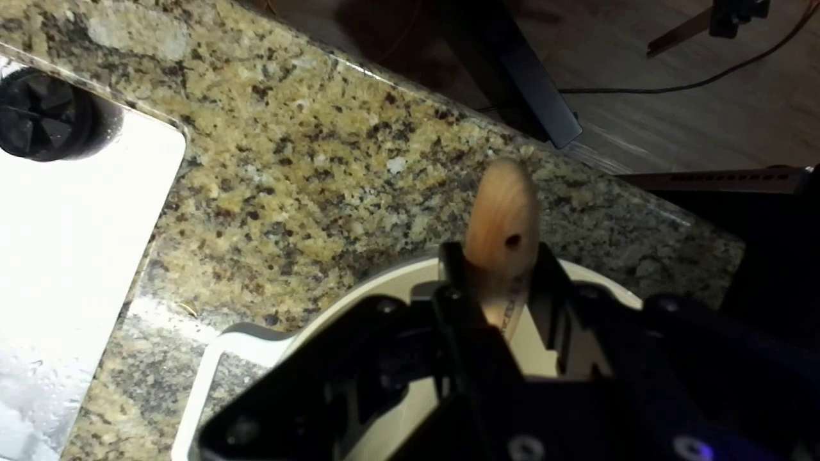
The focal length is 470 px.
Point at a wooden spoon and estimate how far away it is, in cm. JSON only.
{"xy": [502, 228], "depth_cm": 14.5}
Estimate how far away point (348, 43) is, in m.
1.120
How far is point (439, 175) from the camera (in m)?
0.326
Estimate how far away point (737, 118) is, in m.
1.226
